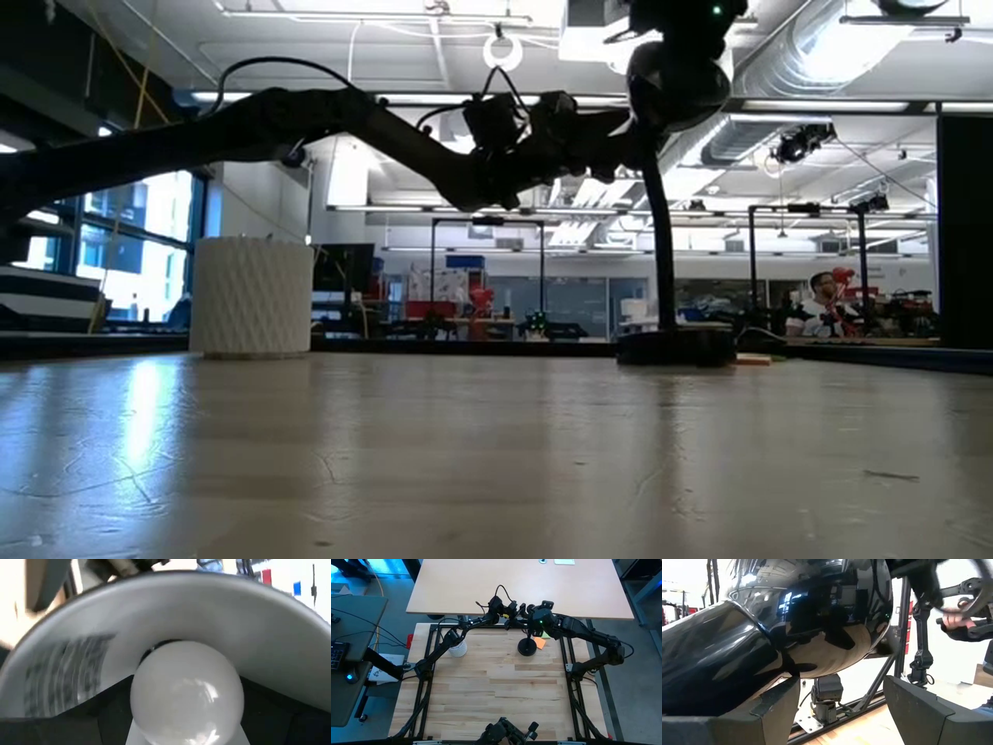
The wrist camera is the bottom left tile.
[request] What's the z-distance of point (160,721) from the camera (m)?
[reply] 0.078 m
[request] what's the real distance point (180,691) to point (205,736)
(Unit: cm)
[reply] 2.3 cm
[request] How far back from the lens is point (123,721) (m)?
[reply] 0.081 m
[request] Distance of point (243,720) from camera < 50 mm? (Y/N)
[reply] N
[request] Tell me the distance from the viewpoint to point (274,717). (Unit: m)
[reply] 0.066 m
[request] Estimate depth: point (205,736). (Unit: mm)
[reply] 76 mm
